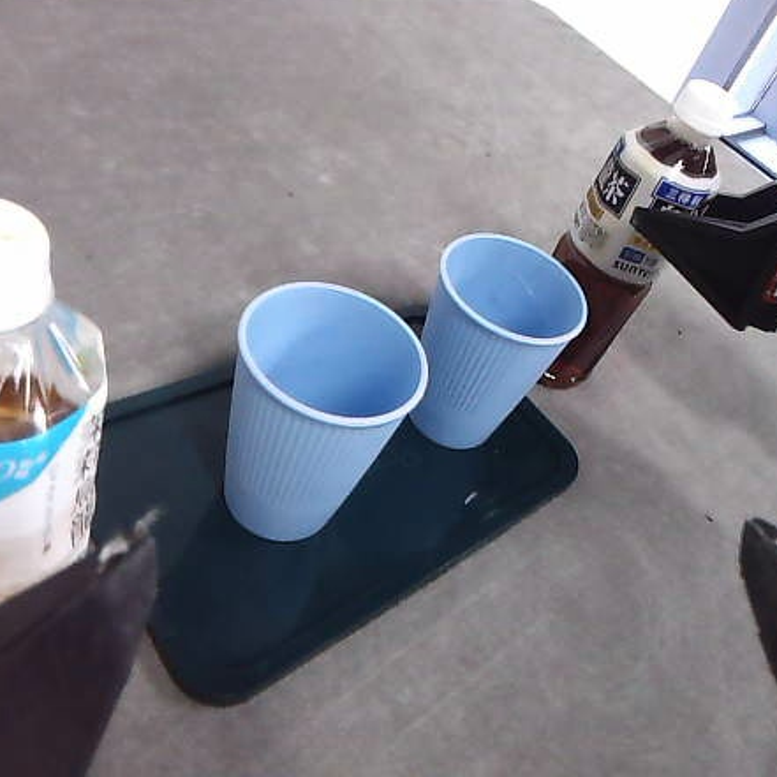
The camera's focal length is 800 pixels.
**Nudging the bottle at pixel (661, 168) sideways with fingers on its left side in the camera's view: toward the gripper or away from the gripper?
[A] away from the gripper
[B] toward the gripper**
A

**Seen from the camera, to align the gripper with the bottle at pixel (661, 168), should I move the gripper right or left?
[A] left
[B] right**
B

